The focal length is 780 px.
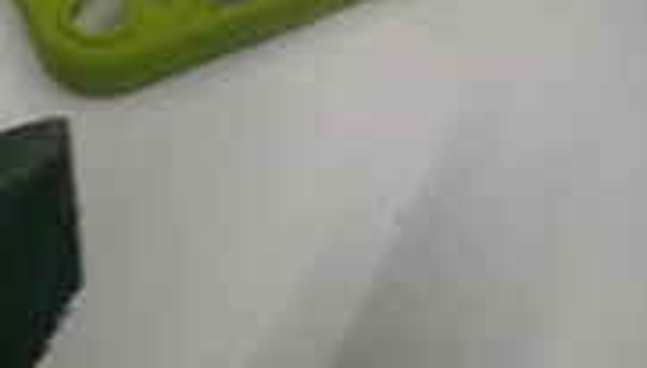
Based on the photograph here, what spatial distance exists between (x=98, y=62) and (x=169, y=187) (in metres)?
0.031

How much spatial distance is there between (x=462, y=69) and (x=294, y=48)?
0.042m

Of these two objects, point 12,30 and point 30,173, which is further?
point 12,30

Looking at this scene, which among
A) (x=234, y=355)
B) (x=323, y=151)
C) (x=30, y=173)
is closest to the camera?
(x=30, y=173)

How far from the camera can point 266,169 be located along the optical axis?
17.2 centimetres

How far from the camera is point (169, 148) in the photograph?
0.564 ft

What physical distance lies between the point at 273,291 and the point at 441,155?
0.050 metres

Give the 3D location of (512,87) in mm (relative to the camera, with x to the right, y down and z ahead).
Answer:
(46, -24, 189)

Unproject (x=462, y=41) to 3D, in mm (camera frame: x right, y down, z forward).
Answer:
(35, -36, 193)

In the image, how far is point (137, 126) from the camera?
0.568 feet

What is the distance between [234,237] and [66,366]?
0.133 feet

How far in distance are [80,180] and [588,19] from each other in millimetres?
133

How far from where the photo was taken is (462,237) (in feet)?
0.560

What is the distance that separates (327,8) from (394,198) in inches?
2.02

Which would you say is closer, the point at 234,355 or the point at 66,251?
the point at 66,251

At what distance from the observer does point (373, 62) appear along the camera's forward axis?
7.39 inches

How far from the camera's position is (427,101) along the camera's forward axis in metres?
0.184

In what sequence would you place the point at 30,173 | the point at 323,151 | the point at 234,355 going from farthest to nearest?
the point at 323,151 → the point at 234,355 → the point at 30,173

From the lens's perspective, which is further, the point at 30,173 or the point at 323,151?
the point at 323,151

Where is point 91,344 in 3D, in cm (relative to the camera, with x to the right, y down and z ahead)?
(-4.5, 3.1, 15.3)

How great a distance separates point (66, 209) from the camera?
9.1cm

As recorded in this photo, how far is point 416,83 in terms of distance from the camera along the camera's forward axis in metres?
0.186

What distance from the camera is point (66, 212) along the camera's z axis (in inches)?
3.58
